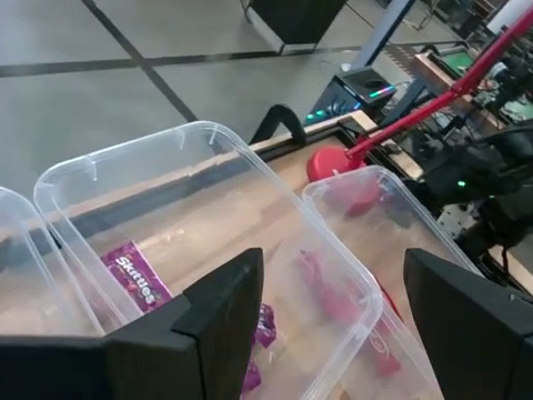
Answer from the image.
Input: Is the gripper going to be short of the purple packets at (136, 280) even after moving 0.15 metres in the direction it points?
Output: yes
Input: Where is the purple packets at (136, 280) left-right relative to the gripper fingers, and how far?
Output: left by 19.5 centimetres
